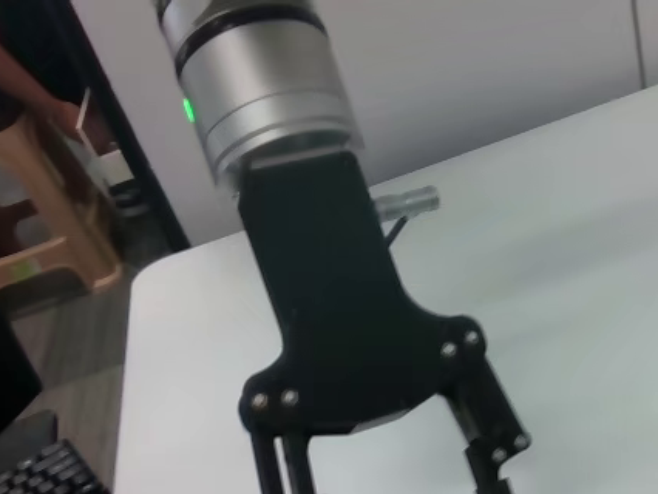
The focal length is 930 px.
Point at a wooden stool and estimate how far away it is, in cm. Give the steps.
Pixel: (20, 145)
Edge pixels: (18, 113), (49, 268)
Span in the image = √((49 − 18)² + (268 − 113)²) = 158 px
Actual span ≈ 34.2 cm
Distance = focal length × actual span ÷ span in the image = 930 × 34.2 ÷ 158 = 201.3 cm
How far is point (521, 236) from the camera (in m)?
0.609
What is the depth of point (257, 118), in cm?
31.0
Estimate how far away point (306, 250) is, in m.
0.311
